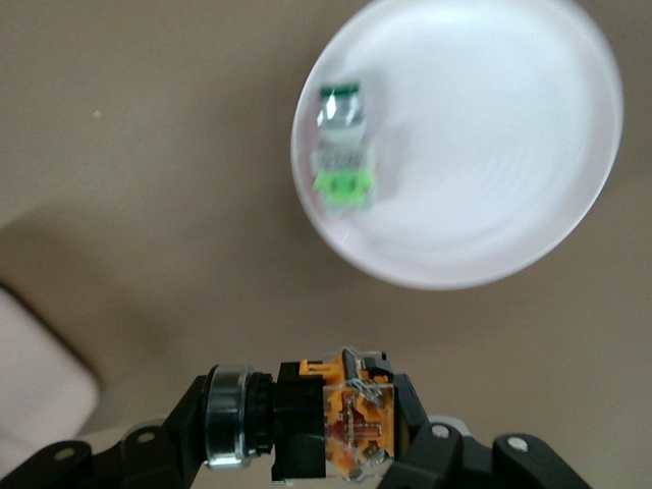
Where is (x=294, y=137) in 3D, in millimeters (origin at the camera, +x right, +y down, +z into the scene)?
(-21, -69, 248)

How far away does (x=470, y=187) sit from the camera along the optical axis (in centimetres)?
25.9

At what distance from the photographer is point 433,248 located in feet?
0.931

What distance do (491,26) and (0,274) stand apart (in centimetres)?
46.9

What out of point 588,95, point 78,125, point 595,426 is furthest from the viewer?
point 595,426

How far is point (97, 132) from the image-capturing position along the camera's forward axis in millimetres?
289

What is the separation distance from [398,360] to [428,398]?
0.178 feet

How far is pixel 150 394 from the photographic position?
440mm

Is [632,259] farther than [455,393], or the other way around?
[455,393]

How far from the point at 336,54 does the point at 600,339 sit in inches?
11.24

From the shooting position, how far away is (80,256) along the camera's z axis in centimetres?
35.4

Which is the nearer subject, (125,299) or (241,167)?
(241,167)

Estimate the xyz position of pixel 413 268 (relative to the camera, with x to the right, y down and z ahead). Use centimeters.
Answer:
(6.2, 1.6, 28.9)

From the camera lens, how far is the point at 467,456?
0.345 ft

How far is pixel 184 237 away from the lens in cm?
32.4

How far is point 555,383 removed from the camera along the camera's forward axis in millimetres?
331

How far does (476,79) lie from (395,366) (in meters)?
0.241

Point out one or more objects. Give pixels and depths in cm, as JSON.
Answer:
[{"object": "orange switch", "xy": [326, 416], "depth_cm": 13.1}, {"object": "pink plate", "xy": [489, 154], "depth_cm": 24.6}]
